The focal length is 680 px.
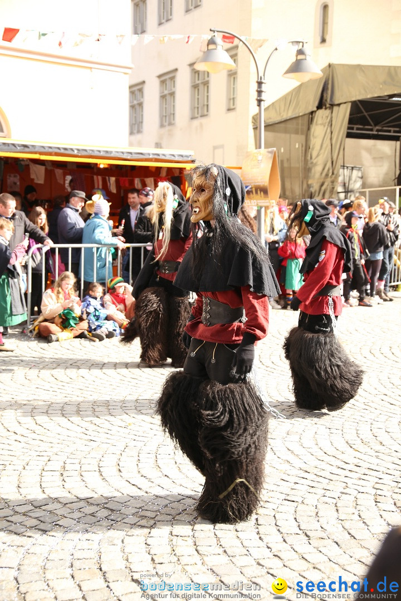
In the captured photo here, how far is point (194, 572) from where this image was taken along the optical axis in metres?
3.19

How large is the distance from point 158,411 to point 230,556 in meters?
0.92

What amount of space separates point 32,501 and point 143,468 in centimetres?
83

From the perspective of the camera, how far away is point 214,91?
26984mm

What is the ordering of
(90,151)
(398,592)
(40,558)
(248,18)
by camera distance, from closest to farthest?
(398,592) < (40,558) < (90,151) < (248,18)

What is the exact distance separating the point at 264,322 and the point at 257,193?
7.81m

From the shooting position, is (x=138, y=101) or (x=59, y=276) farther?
(x=138, y=101)

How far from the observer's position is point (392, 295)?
50.0ft

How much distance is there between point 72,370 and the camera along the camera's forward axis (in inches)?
303

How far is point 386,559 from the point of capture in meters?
1.26

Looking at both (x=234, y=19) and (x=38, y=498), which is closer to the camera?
(x=38, y=498)

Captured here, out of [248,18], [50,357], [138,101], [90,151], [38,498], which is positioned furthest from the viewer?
[138,101]

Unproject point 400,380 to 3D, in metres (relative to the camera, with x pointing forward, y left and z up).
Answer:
(7.36, -2.15, -0.86)

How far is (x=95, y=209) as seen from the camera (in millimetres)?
10117

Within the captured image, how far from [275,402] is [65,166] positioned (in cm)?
833

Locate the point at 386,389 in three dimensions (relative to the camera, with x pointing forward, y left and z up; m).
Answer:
(6.95, -1.89, -0.91)

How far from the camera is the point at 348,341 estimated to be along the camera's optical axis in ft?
31.7

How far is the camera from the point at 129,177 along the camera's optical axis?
13859 mm

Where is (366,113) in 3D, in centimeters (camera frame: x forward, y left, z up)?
(2064, -502, 567)

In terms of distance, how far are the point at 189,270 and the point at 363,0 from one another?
2459 centimetres

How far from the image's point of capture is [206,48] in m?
13.2

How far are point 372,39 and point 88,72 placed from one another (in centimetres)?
1309

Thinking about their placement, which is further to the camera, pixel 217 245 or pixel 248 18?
pixel 248 18
